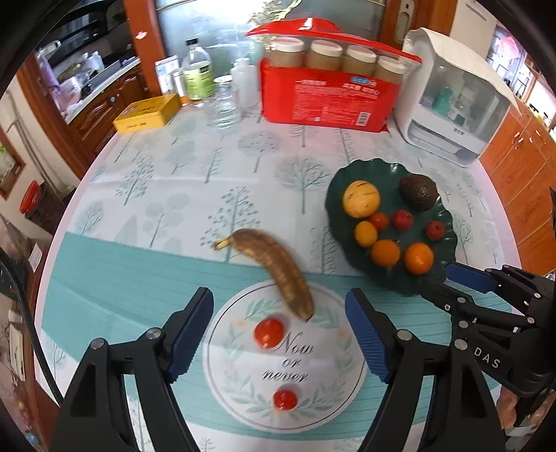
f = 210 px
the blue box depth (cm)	not in view
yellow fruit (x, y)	[360, 199]
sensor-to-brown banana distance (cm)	24.7
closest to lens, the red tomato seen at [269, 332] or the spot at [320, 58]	red tomato seen at [269, 332]
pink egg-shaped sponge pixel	not in view
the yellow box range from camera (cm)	40.2
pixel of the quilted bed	not found
